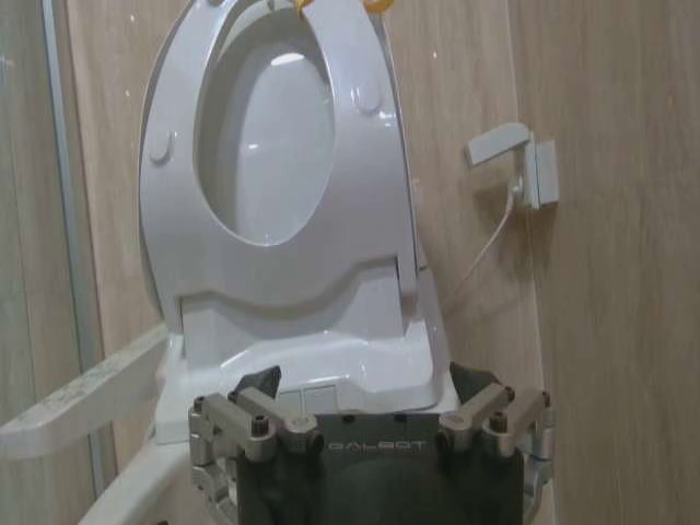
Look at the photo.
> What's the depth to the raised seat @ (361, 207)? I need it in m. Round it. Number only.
0.37
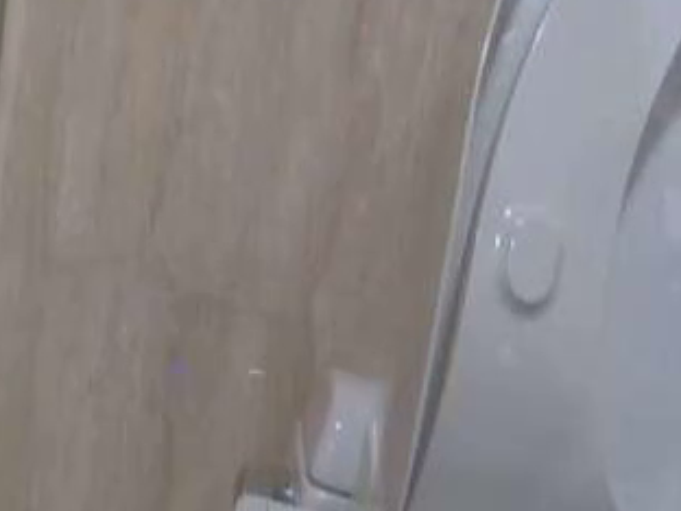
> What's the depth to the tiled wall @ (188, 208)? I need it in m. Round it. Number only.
0.73
